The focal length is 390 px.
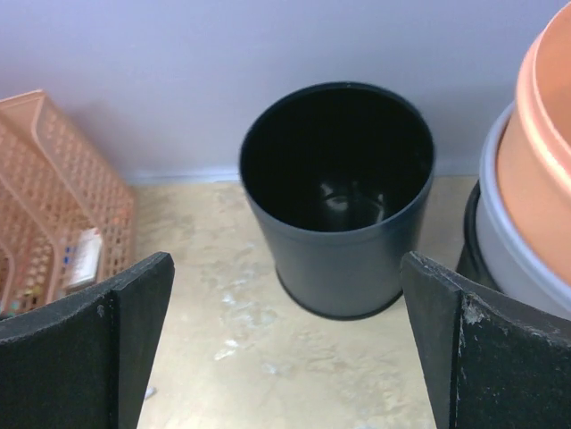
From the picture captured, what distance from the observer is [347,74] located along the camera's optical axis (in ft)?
1.83

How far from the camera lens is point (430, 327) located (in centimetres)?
11.8

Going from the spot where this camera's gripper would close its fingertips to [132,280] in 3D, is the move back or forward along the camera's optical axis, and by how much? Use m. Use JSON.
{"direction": "back", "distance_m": 0.037}

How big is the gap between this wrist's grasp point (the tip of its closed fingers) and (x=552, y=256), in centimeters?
18.1

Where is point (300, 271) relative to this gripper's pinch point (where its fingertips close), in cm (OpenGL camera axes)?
(1.8, -5.2, -32.3)

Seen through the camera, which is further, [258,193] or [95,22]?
[95,22]

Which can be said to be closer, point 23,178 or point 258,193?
point 258,193

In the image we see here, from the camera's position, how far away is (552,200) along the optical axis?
0.690 feet

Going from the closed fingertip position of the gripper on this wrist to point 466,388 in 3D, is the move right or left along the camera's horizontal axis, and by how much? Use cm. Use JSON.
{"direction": "right", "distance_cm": 4.5}

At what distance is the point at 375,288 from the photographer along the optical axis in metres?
0.50

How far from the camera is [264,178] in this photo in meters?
0.50

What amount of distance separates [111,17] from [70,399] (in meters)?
0.57

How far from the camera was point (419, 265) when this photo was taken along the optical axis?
0.13m

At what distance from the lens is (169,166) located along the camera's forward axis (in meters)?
0.78

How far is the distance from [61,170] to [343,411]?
0.53 m

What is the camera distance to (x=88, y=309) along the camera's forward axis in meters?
0.09

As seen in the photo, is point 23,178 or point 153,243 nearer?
point 23,178

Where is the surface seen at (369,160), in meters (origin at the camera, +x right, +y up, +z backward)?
(0.121, 0.077, -0.554)

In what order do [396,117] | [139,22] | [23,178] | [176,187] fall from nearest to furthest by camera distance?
[396,117], [139,22], [23,178], [176,187]

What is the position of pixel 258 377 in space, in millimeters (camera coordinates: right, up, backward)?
(-40, -240, -565)

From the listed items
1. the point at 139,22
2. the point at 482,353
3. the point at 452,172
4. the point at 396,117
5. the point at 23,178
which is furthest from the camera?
the point at 452,172

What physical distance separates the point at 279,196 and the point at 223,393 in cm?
30.0

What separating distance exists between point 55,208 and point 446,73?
2.129 ft

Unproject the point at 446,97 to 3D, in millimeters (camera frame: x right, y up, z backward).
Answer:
(242, 175, -576)

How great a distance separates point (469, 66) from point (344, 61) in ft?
0.57

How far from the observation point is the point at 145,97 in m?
0.63

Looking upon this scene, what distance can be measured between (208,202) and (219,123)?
16.1 centimetres
